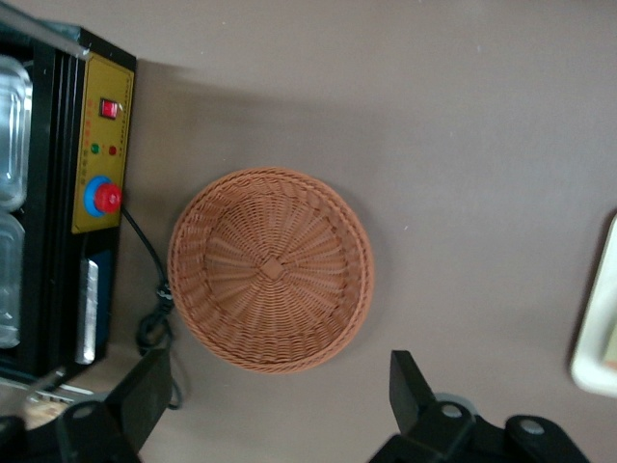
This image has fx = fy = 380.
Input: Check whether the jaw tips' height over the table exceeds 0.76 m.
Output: No
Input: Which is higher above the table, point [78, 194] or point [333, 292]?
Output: Point [78, 194]
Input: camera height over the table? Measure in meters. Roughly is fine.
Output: 0.55 m
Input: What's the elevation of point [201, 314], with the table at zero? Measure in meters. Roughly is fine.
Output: 0.04 m
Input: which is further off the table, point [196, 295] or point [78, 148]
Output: Point [78, 148]
